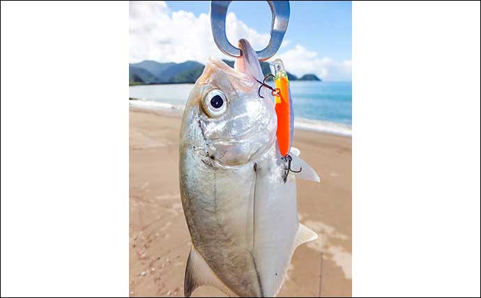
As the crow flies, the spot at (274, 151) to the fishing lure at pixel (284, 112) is 2.6 cm.
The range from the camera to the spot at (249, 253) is 25.5 cm.
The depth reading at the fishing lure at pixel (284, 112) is 24.1 cm.
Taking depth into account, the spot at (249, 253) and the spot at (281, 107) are 9.8 cm apart.
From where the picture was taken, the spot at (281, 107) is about 24.1 cm away.
